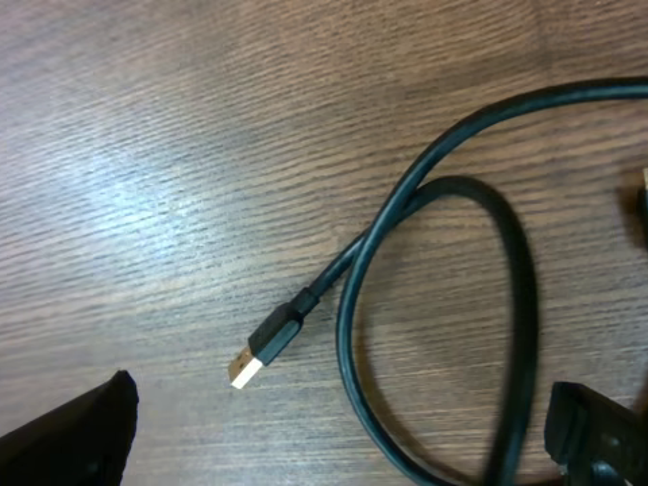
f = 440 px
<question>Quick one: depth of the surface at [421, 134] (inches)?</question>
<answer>Roughly 5.5 in.</answer>
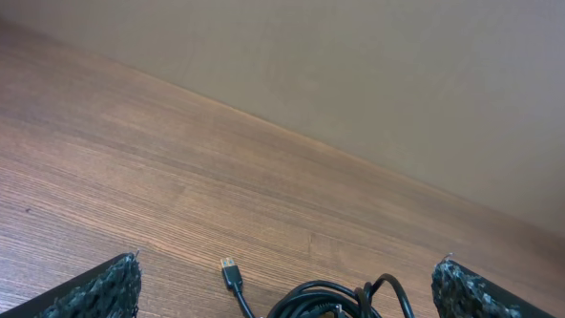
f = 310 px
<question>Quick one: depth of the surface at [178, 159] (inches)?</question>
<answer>Roughly 16.1 in.</answer>
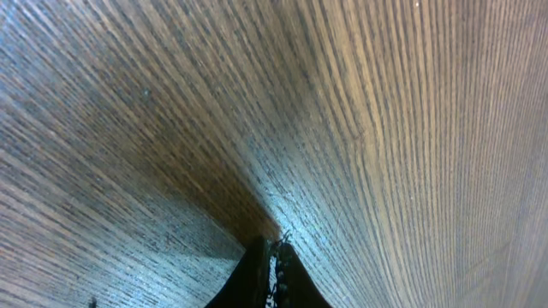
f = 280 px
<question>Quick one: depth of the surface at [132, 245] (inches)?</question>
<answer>Roughly 3.0 in.</answer>
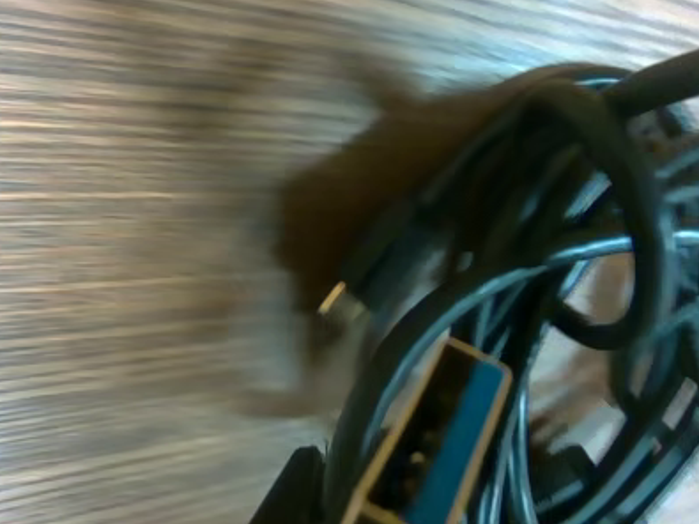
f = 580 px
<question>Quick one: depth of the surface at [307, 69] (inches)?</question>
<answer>Roughly 3.8 in.</answer>
